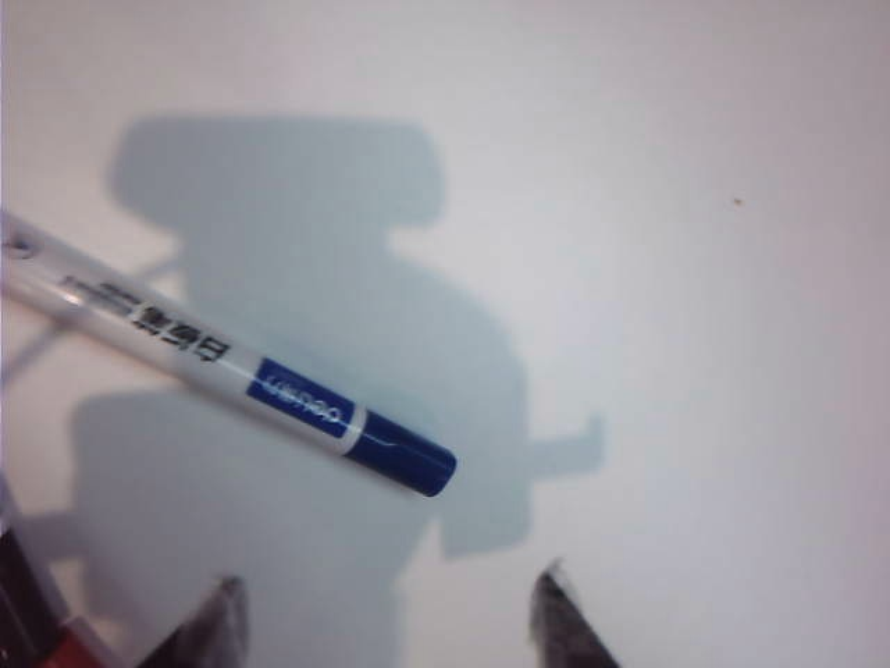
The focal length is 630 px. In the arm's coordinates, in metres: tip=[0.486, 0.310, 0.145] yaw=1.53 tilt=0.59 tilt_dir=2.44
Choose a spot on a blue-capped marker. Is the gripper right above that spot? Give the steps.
Blue-capped marker: at (238, 365)
Where the gripper would land: (308, 442)
Gap right in the picture ≈ -0.017 m
Gap up in the picture ≈ 0.022 m
Picture right, in the arm's axes = (cos(yaw), sin(yaw)) = (cos(1.53), sin(1.53)) = (0.041, 0.999)
Picture up, in the arm's axes = (-sin(yaw), cos(yaw)) = (-0.999, 0.041)
Move = gap right × picture right + gap up × picture up = -0.017 × (0.041, 0.999) + 0.022 × (-0.999, 0.041) = (-0.023, -0.016) m
Target = tip + move = (0.486, 0.310) + (-0.023, -0.016) = (0.463, 0.294) m
Distance to move = √((-0.023)² + (-0.016)²) = 0.028 m
Lined up (within 0.02 m)? 0.028 ≥ 0.02, so no
